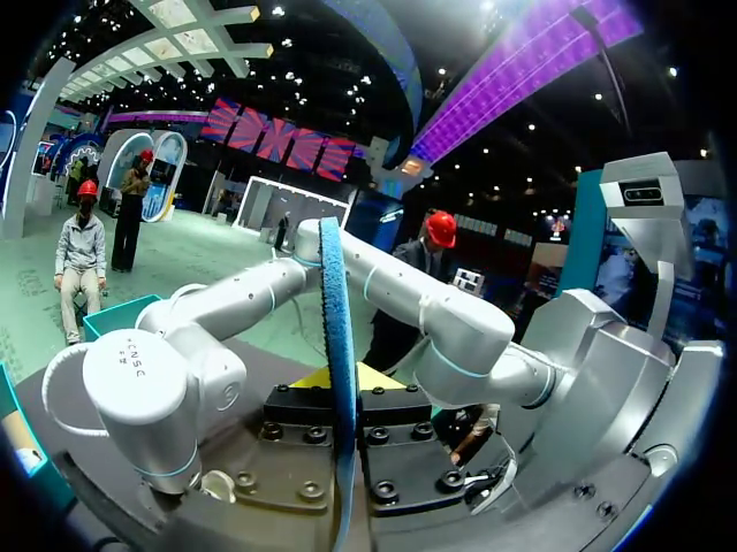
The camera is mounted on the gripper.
- i need the depth for the point at (464, 328)
- 0.33 m
- Can you tell me whether the point at (517, 313) or the point at (257, 205) is closer to the camera?
- the point at (517, 313)
- How long would a straight line from the point at (257, 205) to the point at (472, 277) be?
- 6.63 m
- The point at (234, 200) — depth?
- 6.76 m
- camera to the point at (472, 277) distance pls
- 5.86 m
- Camera-to-point at (491, 201) range?
- 6.13 m
